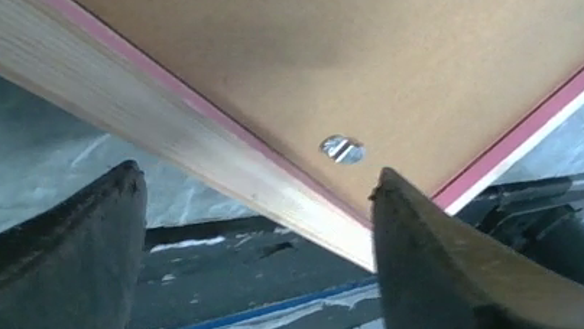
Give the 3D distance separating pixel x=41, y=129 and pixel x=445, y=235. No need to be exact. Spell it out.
ten centimetres
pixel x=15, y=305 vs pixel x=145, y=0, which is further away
pixel x=145, y=0
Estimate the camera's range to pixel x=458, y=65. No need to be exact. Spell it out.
twenty-one centimetres
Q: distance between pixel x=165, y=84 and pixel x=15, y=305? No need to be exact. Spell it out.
seven centimetres
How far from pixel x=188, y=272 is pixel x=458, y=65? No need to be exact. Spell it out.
twelve centimetres
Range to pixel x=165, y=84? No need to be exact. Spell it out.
fourteen centimetres
